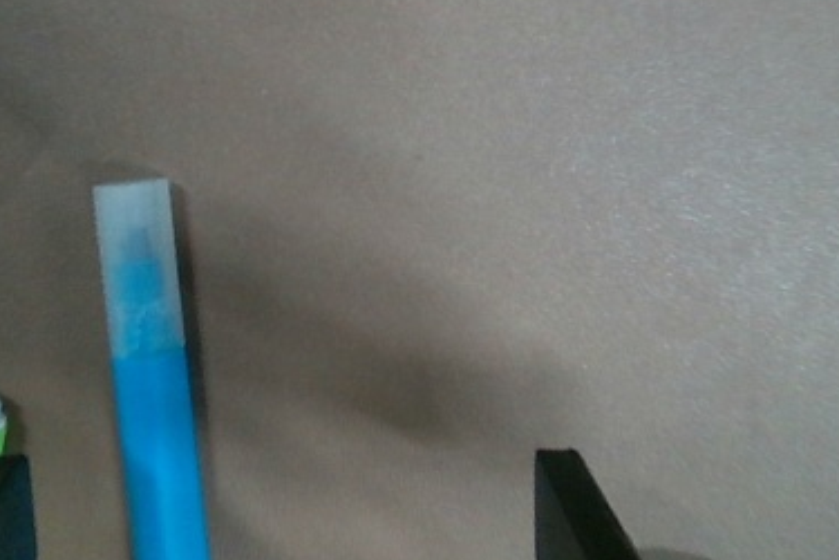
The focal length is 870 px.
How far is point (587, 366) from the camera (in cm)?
17.5
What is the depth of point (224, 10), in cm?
17.6
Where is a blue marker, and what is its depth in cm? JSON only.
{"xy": [164, 507], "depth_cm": 17.1}
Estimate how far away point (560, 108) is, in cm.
17.2
